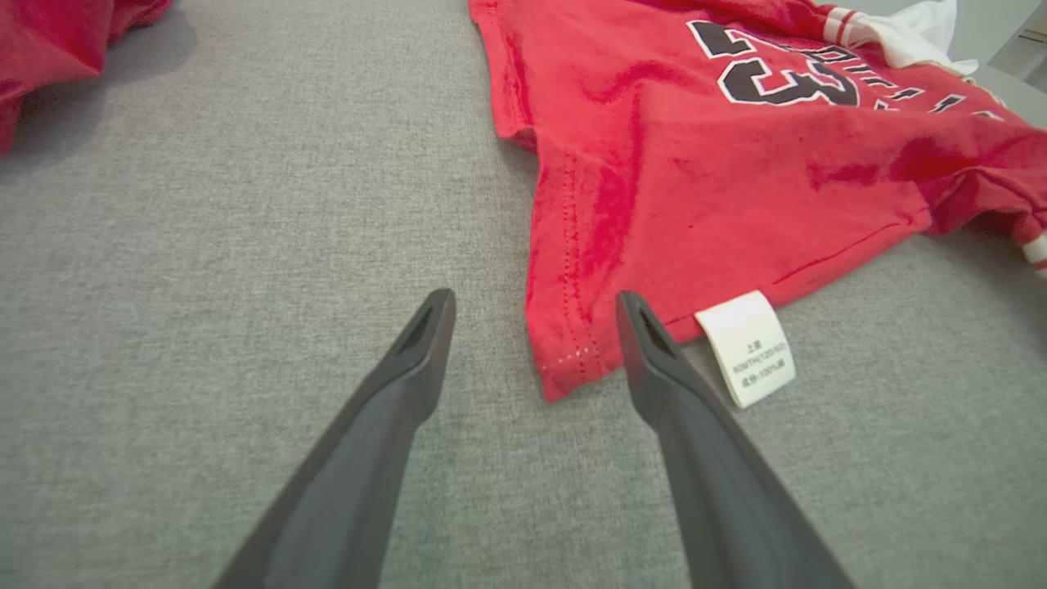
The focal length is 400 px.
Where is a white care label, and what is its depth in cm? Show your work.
Pixel: (749, 347)
Edges: (729, 301), (770, 393)
Span in the image = sqrt((770 - 729)^2 + (393 - 301)^2) = 101 px
Real span ≈ 3.2 cm
Distance from the camera = focal length * real span / span in the image = 400 * 3.2 / 101 = 12.7 cm
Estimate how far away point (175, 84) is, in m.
0.18
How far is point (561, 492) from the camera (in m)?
0.11
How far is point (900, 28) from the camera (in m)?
0.27
